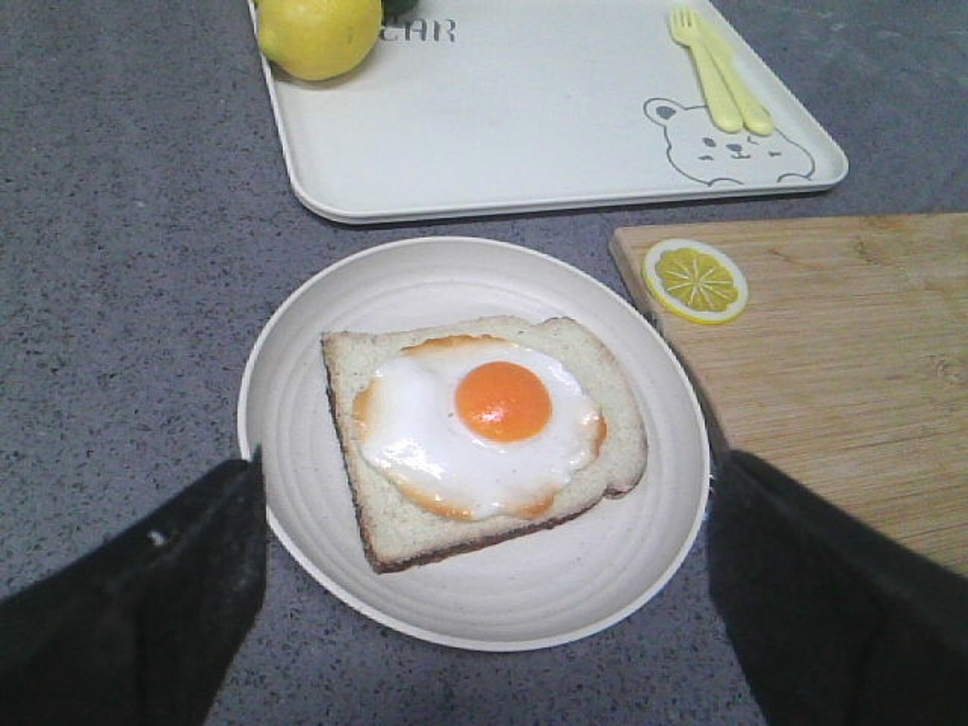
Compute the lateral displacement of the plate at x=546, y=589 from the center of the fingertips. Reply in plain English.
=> 27 mm right.
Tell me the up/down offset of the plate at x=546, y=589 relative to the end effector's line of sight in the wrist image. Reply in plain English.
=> Around 126 mm down, I think.
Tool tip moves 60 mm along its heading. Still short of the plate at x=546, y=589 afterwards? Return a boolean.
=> true
